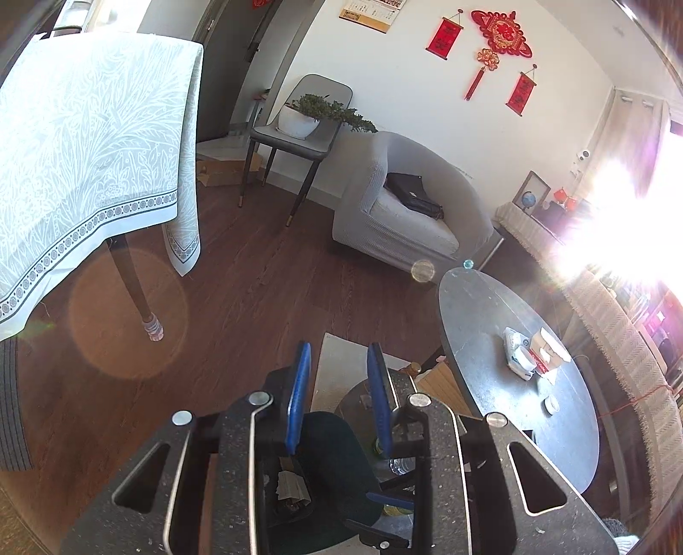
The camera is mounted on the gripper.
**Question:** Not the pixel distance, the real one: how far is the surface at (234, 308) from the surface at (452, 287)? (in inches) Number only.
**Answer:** 27.3

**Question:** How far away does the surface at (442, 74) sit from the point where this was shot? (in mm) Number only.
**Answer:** 1138

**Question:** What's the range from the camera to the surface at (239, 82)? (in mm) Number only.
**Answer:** 1891

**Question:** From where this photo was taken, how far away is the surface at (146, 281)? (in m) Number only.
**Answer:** 0.728

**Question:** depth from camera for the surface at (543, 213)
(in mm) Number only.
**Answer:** 1455

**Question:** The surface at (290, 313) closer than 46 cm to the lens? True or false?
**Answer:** False.

